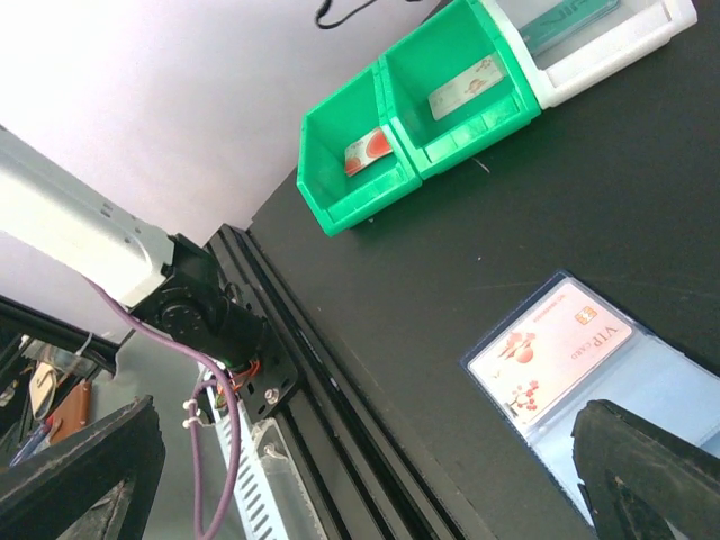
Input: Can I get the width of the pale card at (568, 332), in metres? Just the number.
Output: 0.057
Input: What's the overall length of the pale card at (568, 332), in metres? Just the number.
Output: 0.092
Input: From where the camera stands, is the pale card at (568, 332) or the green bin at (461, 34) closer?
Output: pale card
